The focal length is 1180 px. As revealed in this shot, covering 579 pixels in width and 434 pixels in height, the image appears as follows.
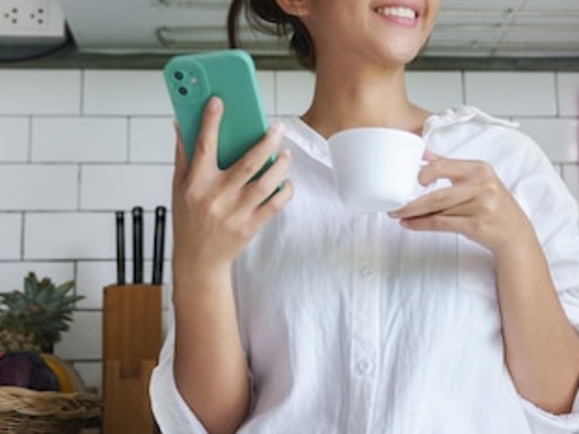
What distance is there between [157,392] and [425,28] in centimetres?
50

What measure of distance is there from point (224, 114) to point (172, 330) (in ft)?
0.96

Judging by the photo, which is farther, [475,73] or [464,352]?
[475,73]

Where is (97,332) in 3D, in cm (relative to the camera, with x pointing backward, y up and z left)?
(-222, -21, 35)

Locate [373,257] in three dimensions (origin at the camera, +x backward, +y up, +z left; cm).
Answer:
(-125, -4, -9)

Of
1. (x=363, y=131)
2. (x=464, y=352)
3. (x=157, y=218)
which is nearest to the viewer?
(x=363, y=131)

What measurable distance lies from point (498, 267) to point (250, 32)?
107cm

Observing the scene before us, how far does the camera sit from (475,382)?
1.22 m

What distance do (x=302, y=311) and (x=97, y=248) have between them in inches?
42.0

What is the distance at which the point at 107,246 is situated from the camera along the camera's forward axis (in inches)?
88.4

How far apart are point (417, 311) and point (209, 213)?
0.24 meters

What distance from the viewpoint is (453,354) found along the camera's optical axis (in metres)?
1.22

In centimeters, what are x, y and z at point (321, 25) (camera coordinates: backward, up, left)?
(-137, 22, -4)

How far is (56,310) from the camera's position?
206 centimetres

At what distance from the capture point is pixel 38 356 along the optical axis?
183cm

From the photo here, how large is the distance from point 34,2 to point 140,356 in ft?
2.48

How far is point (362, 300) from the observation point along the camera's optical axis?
4.04ft

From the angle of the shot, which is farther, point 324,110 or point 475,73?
point 475,73

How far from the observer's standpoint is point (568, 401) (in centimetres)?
130

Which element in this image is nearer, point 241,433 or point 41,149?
point 241,433

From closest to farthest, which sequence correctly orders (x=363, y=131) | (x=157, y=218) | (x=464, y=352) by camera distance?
(x=363, y=131), (x=464, y=352), (x=157, y=218)

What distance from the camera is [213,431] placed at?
131 centimetres

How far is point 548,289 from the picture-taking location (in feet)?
3.99
